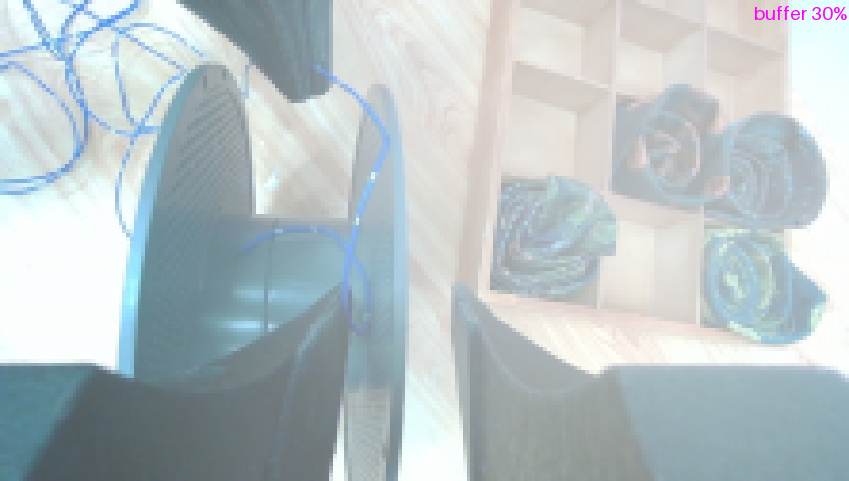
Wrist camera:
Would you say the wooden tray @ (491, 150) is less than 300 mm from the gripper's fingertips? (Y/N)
Y
